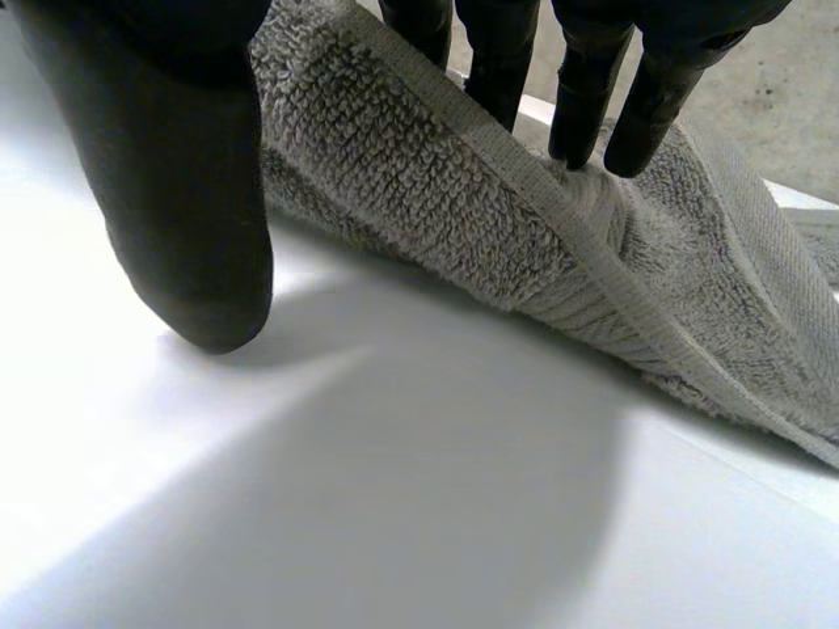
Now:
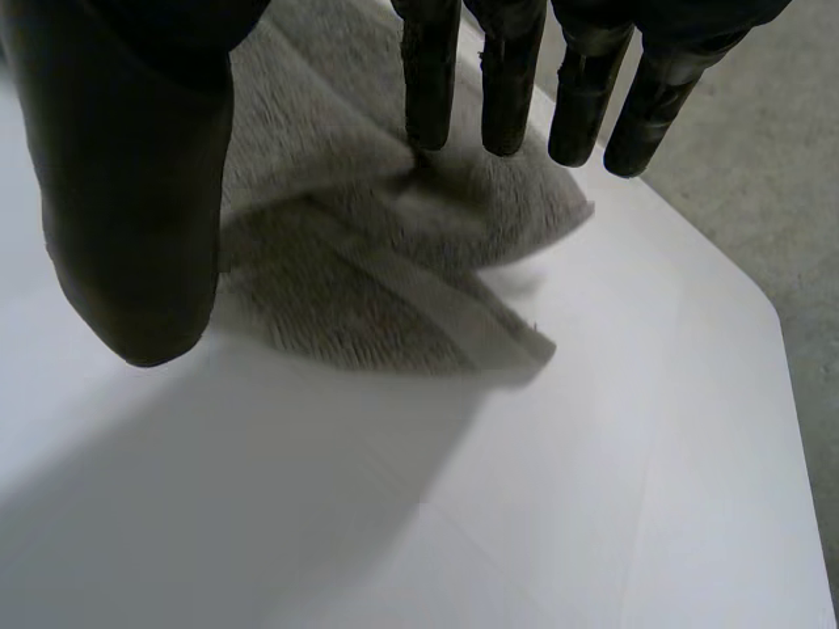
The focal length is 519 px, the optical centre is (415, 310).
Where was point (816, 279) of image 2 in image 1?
out of view
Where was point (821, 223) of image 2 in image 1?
out of view
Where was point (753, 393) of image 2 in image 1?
out of view
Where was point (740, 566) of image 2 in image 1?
out of view
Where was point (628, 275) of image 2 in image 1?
out of view
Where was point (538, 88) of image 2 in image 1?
[800, 192]
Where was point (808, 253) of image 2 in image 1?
out of view
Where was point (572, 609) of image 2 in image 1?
out of view
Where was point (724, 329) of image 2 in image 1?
out of view
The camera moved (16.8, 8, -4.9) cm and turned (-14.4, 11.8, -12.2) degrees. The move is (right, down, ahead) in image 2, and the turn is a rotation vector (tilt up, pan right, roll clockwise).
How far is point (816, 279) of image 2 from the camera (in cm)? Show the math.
In image 1: out of view, so can't triangulate
Depth ≈ 56.3 cm
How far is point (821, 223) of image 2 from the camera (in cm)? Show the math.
In image 1: out of view, so can't triangulate
Depth ≈ 54.0 cm
